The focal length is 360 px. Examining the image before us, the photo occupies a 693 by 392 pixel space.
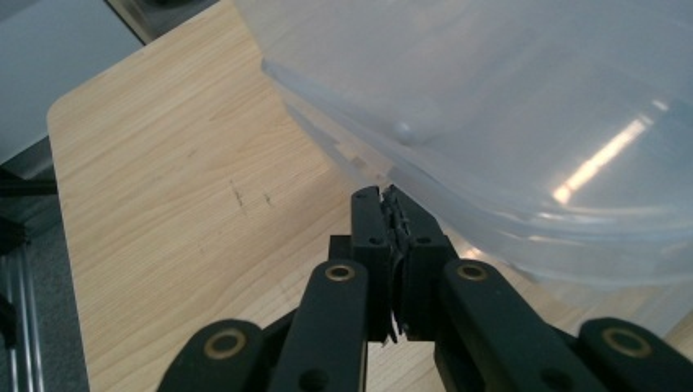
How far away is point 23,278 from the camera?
3.558ft

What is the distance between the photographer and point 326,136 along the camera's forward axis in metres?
0.29

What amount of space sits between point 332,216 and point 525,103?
16.8 centimetres

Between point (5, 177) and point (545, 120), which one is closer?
point (545, 120)

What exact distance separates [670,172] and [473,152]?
116 mm

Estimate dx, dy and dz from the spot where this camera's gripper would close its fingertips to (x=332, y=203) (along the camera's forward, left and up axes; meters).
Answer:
(0.150, 0.020, 0.002)

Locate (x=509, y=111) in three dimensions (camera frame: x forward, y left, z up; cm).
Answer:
(26.7, -12.2, 6.3)

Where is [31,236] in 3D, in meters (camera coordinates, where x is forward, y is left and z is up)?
(1.162, 1.040, -0.134)

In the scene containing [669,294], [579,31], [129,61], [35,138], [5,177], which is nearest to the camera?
[669,294]

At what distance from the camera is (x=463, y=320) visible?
0.06 m

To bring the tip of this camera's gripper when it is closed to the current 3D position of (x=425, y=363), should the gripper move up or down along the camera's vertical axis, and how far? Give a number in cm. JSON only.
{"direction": "down", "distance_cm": 8.7}

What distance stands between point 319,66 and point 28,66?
4.179 feet

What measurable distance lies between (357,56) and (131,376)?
12.37 inches

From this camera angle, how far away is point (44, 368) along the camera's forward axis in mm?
929

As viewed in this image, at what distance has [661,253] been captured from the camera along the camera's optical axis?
19.6 cm

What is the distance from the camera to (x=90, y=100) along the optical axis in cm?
40.0

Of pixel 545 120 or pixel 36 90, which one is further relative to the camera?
pixel 36 90

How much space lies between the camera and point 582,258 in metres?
0.20

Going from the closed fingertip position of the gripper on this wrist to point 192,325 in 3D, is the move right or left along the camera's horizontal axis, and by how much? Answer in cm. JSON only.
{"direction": "left", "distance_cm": 11.7}

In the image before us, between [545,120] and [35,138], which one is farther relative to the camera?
[35,138]

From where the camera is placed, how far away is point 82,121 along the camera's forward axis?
15.14 inches

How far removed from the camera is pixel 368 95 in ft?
1.01

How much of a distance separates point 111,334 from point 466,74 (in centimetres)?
34.0

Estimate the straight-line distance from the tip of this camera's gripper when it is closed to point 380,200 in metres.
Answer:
0.008

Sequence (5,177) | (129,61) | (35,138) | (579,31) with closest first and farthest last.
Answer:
(579,31)
(129,61)
(5,177)
(35,138)

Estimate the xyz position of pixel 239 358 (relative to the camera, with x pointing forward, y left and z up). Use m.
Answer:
(0.053, 0.016, -0.025)
